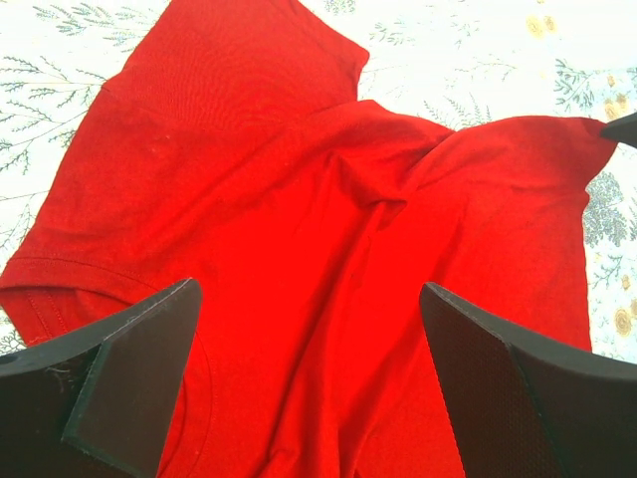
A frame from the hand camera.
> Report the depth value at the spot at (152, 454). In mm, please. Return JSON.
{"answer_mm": 109}
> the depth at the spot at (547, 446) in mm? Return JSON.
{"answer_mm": 69}
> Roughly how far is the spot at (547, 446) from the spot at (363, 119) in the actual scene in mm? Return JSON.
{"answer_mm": 307}
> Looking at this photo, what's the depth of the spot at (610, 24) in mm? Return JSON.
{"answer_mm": 601}
